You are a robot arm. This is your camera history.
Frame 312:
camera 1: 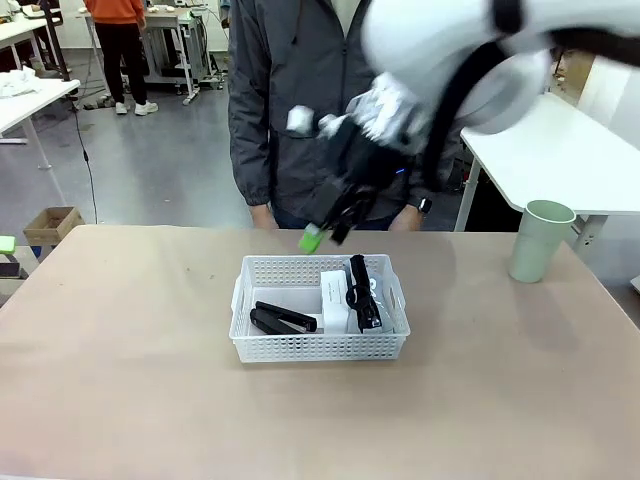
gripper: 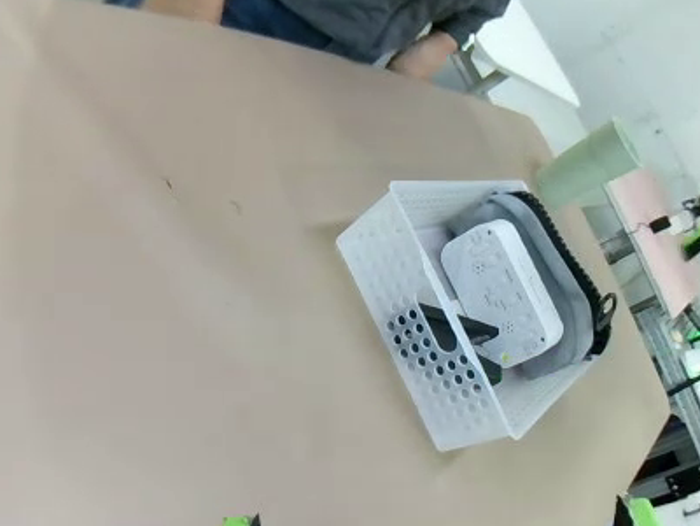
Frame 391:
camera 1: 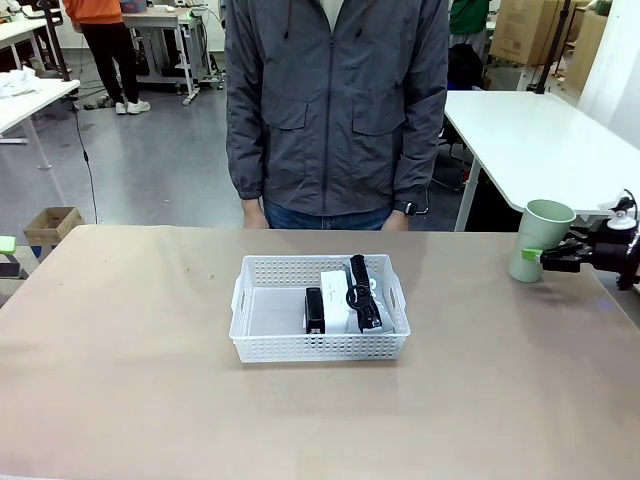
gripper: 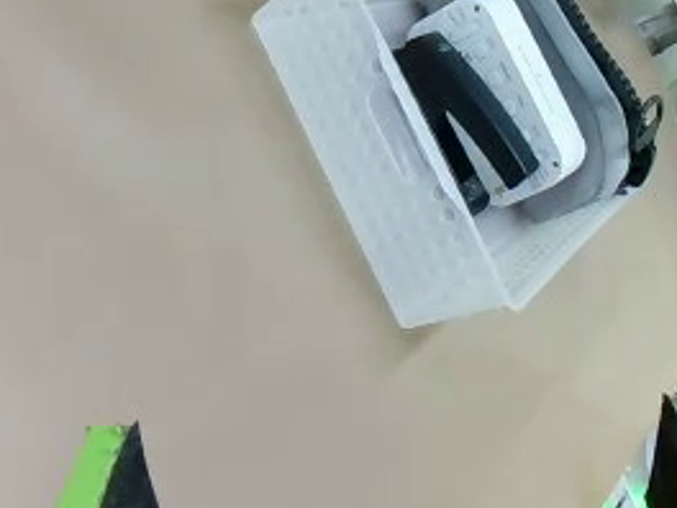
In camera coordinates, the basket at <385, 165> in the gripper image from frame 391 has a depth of forty-eight centimetres.
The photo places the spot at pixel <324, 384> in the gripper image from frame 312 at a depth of forty-three centimetres.
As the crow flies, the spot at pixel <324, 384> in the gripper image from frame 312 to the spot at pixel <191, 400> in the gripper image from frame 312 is eleven centimetres.
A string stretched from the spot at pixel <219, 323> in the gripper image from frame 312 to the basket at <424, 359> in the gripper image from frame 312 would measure seventeen centimetres.
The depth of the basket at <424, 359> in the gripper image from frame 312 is forty-eight centimetres.
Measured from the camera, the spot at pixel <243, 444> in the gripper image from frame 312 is thirty-six centimetres away.
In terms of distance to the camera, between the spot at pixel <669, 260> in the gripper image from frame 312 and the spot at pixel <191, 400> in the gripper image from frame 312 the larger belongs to the spot at pixel <669, 260> in the gripper image from frame 312.
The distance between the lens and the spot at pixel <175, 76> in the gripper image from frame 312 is forty-seven centimetres.
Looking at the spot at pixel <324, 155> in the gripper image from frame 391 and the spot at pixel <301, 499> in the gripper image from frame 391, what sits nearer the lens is the spot at pixel <301, 499> in the gripper image from frame 391.
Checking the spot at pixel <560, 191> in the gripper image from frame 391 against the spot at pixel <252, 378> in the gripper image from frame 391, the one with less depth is the spot at pixel <252, 378> in the gripper image from frame 391.
